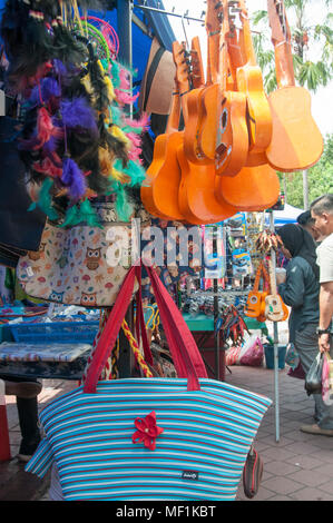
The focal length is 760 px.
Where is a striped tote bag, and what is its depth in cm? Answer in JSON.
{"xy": [150, 425], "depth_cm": 167.4}
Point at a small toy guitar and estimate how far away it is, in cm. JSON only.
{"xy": [165, 168], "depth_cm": 208.8}
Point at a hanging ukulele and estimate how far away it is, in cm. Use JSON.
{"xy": [197, 180], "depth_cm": 209.0}
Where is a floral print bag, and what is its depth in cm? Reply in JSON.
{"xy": [82, 260], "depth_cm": 186.3}
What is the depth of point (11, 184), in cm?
176.7
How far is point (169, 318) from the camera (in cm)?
178.2
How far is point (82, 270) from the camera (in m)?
1.860
